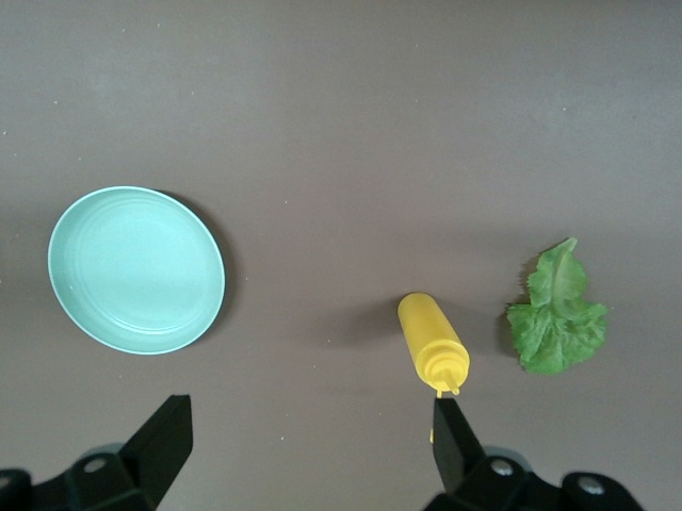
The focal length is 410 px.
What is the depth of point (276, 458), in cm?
55.3
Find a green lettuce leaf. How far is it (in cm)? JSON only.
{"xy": [557, 329], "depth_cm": 49.1}
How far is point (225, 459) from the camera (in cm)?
55.4
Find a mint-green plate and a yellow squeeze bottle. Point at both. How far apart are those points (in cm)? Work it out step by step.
Mint-green plate: pixel (135, 263), depth ≈ 47.9 cm
Yellow squeeze bottle: pixel (439, 353), depth ≈ 35.3 cm
Difference in the image plane ≈ 33.3 cm
Depth difference = 47.9 - 35.3 = 12.6 cm
Distance = √(difference in the image plane² + depth difference²) = √(33.3² + 12.6²) = 35.6 cm
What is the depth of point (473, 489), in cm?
9.6
